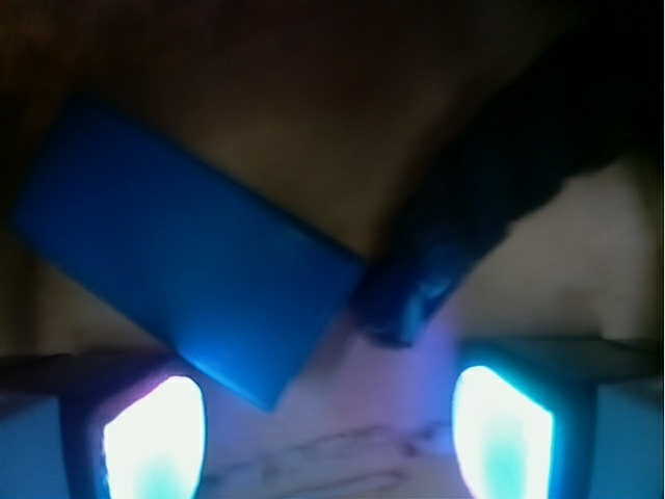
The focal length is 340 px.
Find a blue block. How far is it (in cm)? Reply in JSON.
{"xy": [181, 243], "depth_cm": 7.1}
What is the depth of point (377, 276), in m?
0.066
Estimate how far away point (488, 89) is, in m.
0.063
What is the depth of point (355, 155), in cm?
6.7
